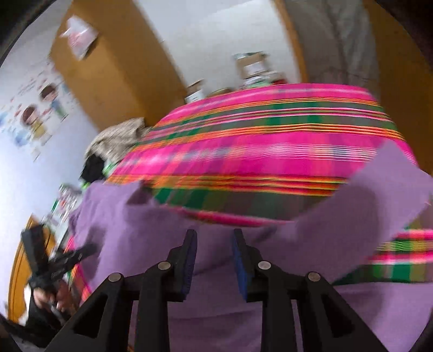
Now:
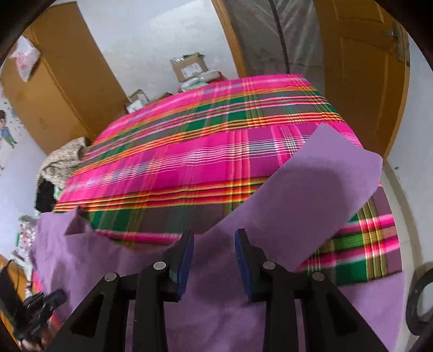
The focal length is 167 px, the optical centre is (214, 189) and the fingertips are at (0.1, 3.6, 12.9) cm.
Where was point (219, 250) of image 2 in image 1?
[304, 239]
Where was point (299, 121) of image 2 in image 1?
[368, 134]
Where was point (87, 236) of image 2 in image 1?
[152, 209]
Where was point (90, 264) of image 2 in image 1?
[151, 237]
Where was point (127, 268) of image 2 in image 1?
[205, 244]
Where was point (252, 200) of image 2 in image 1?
[334, 195]
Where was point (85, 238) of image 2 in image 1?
[148, 210]
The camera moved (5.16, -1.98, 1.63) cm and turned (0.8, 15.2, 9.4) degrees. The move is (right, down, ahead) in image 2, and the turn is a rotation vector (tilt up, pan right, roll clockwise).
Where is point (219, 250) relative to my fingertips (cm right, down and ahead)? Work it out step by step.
Match in image 1: (304, 239)
Lens distortion: too large to triangulate
Estimated depth: about 14.3 cm
Right of the camera: about 0.5 cm
Down from the camera: about 5.5 cm
Offset = (right, down, depth) - fingertips = (0.5, 5.5, 14.3) - (0.1, 3.6, 12.9) = (0.4, 1.9, 1.4) cm
Would the fingertips close on that exact spot? no
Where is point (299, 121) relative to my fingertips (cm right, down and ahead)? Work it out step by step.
Match in image 1: (368, 134)
Lens distortion: too large to triangulate
Estimated depth: about 22.6 cm
Right of the camera: about 13.7 cm
Down from the camera: about -11.0 cm
Offset = (right, down, depth) - fingertips = (13.7, -11.0, 22.6) - (0.1, 3.6, 12.9) = (13.6, -14.6, 9.7) cm
Would the fingertips close on that exact spot? no
